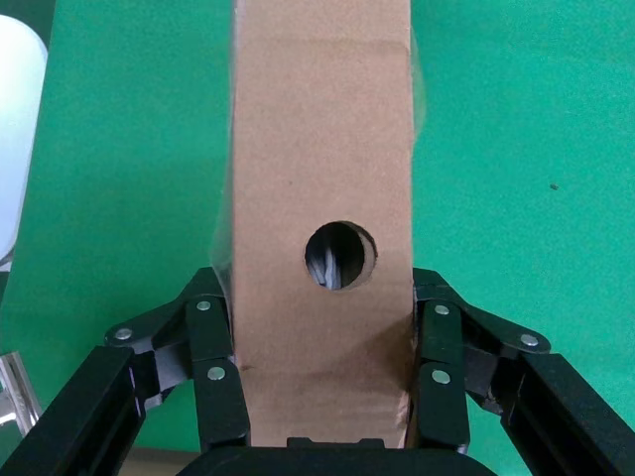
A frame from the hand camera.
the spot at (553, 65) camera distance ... 15.1 inches.
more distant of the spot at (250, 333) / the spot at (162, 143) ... The spot at (162, 143).
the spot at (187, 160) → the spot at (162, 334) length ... 10.3 inches.
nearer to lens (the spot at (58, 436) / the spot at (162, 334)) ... The spot at (58, 436).
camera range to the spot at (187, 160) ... 13.6 inches.
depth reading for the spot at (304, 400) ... 4.6 inches.
